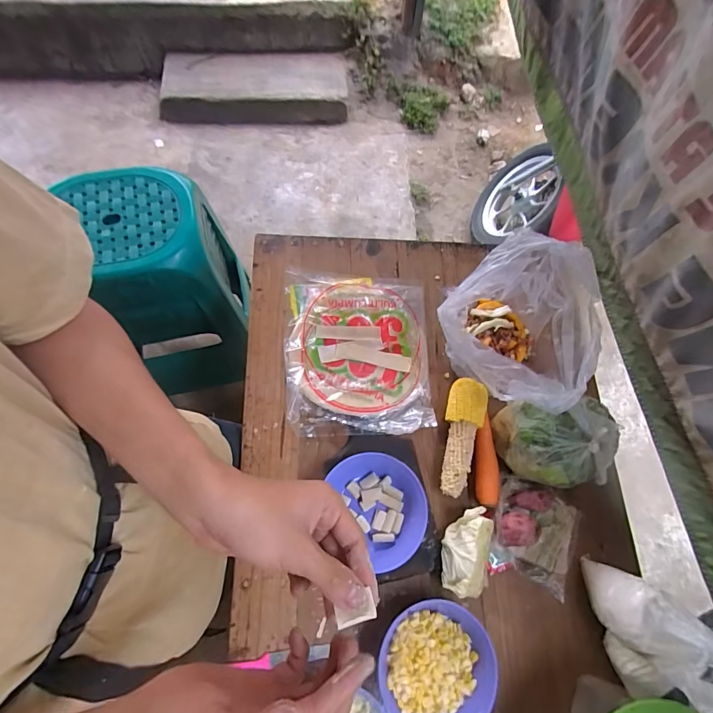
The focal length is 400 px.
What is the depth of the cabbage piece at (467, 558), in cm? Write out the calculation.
Endpoints: (473, 508), (461, 599)
Real span ≈ 12.4 cm
Span in pixels = √((473 − 461)² + (599 − 508)²) = 92 px
Depth = focal length × real span ÷ span in pixels = 400 × 12.4 ÷ 92 = 53.9 cm
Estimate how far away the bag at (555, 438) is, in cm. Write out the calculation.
Endpoints: (494, 438), (619, 438)
Real span ≈ 18.1 cm
Span in pixels = 619 − 494 = 125 px
Depth = focal length × real span ÷ span in pixels = 400 × 18.1 ÷ 125 = 57.9 cm
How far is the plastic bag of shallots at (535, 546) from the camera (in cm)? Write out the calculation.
Endpoints: (508, 475), (563, 601)
Real span ≈ 19.8 cm
Span in pixels = √((563 − 508)² + (601 − 475)²) = 137 px
Depth = focal length × real span ÷ span in pixels = 400 × 19.8 ÷ 137 = 57.8 cm
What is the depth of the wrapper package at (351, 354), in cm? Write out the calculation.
Endpoints: (363, 277), (362, 432)
Real span ≈ 24.9 cm
Span in pixels = √((363 − 362)² + (432 − 277)²) = 155 px
Depth = focal length × real span ÷ span in pixels = 400 × 24.9 ÷ 155 = 64.3 cm
